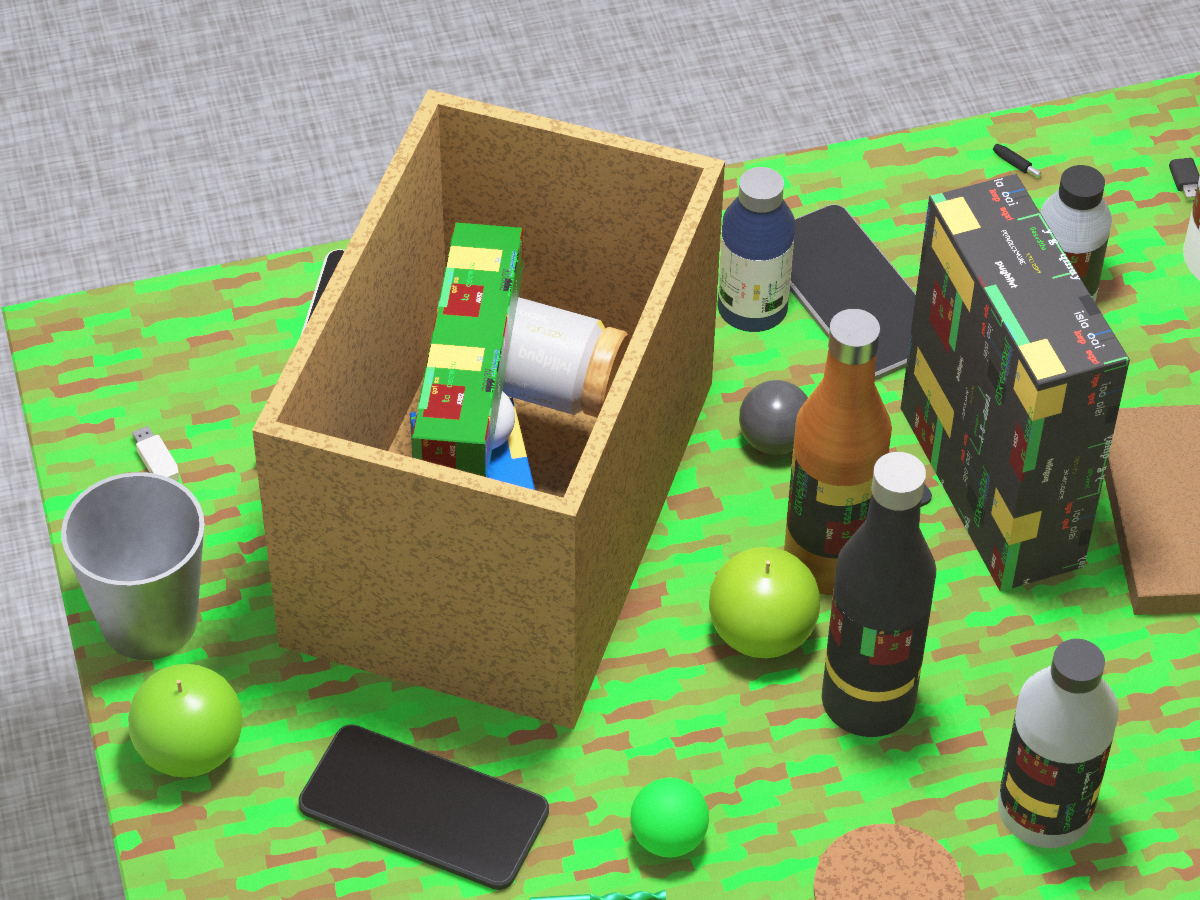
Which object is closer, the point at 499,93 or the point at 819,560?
the point at 819,560

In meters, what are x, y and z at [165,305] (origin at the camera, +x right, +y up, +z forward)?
(-0.305, 0.101, 2.159)

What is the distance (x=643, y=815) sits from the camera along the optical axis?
185.3 centimetres

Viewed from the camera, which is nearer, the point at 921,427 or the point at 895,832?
the point at 895,832

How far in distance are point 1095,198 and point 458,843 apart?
0.623 metres

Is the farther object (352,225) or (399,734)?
(352,225)

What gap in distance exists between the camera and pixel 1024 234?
1921 mm

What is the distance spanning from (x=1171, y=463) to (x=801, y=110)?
123.6 centimetres

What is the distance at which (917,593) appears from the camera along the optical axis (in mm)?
1831

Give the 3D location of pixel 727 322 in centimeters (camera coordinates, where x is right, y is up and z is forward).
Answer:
(8.9, 8.9, 215.3)

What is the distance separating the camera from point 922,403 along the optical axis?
6.754ft

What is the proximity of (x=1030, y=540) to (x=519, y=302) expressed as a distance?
0.363m

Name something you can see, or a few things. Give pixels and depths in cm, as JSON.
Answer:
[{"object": "phone", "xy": [851, 280], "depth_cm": 216.9}, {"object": "box", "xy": [1011, 381], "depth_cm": 188.8}]

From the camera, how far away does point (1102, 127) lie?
227.8cm

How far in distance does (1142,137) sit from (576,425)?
1.649 ft

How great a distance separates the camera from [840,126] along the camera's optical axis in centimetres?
320.5

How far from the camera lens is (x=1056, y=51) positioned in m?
3.279

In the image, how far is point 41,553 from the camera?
284.7 centimetres
